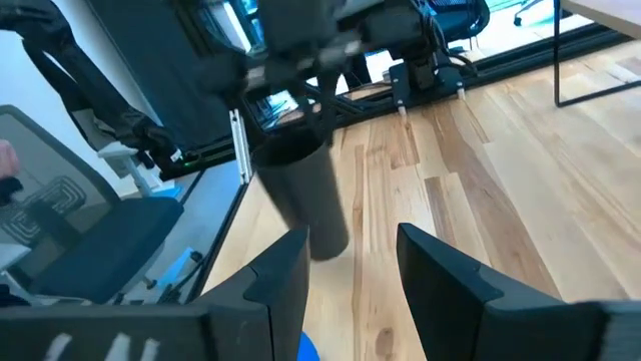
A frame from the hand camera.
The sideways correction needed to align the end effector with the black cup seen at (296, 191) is 36 millimetres to the left.
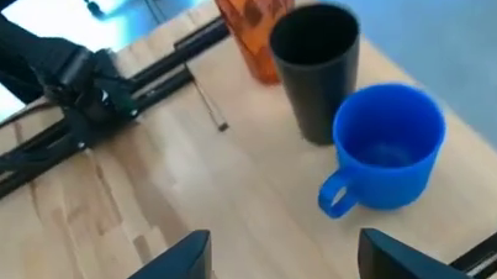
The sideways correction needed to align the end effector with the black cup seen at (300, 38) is 47 millimetres to the right.
